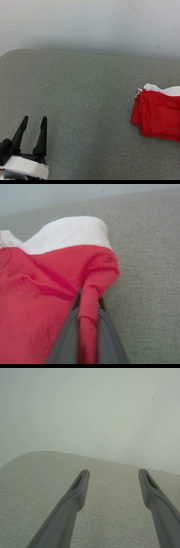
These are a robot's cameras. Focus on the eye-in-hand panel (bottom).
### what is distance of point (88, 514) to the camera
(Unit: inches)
It's 9.0 in away.

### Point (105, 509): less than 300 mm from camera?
Yes

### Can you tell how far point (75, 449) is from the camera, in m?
Maybe 0.649 m.

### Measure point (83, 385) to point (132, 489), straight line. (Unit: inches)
About 18.1 in.

